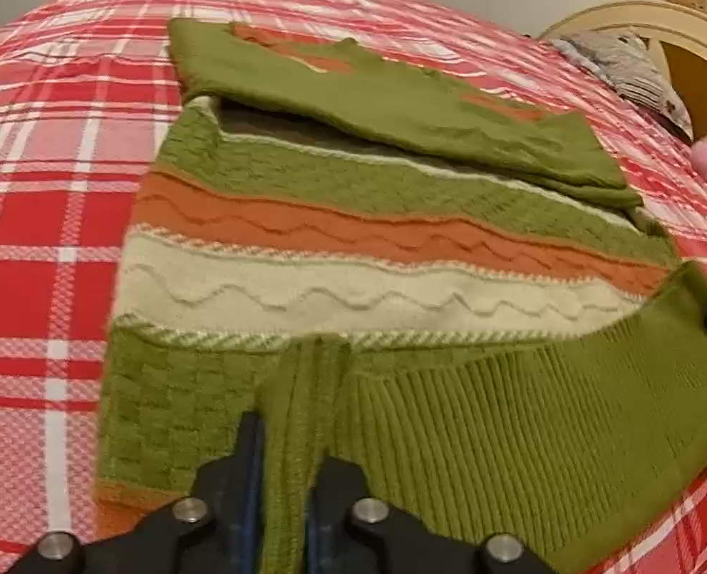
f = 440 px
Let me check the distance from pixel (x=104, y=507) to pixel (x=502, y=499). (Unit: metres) approx. 0.119 metres
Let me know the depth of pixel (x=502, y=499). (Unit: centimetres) approx. 12.4 centimetres
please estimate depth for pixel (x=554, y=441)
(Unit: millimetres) approx. 144 millimetres
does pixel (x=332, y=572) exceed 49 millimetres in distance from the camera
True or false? true
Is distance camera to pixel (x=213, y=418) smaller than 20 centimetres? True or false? true
